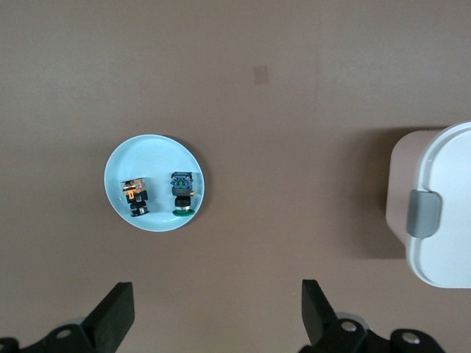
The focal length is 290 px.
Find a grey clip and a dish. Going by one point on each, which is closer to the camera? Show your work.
Grey clip: at (423, 213), depth ≈ 37.2 cm
Dish: at (154, 150), depth ≈ 52.1 cm
Comparison: 37.2 < 52.1
Closer: grey clip
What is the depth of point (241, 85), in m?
0.490
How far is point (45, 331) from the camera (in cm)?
63.5
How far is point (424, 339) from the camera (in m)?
0.093
